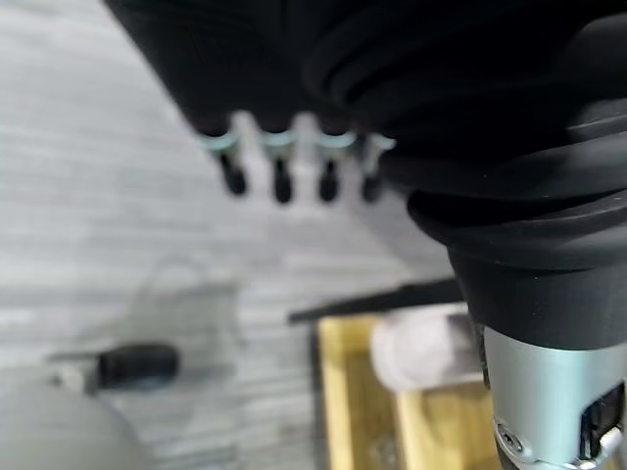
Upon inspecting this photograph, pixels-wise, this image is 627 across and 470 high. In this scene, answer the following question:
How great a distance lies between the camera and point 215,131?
110mm

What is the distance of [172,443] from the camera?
19.31 inches

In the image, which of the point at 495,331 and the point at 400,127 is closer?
the point at 400,127

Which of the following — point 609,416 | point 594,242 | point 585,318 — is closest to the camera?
point 594,242

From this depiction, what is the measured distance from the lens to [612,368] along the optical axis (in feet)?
0.382

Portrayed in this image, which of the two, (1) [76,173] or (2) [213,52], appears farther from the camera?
(1) [76,173]

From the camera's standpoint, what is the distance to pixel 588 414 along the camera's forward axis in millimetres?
130

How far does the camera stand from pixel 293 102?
93 millimetres

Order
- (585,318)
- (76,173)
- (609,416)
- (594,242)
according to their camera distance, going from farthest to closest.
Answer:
(76,173), (609,416), (585,318), (594,242)

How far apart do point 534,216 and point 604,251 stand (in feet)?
0.059

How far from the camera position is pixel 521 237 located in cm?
7.0

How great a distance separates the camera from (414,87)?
65mm

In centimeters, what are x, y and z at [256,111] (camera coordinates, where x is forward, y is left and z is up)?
(9.7, 2.0, 4.4)

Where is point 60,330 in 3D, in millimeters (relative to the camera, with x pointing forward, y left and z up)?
(471, 398, -120)

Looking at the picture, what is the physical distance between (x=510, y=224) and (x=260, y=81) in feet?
0.247

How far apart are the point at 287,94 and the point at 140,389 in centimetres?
54.9

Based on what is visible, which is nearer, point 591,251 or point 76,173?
point 591,251

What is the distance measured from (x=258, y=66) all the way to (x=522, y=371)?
130 mm

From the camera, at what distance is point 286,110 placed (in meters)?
0.097

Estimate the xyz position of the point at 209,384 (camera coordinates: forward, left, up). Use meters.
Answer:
(0.524, 0.189, -0.225)

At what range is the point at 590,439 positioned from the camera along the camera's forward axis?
13.5 cm

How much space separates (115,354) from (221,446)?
229mm

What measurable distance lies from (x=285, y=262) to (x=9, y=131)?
534 millimetres
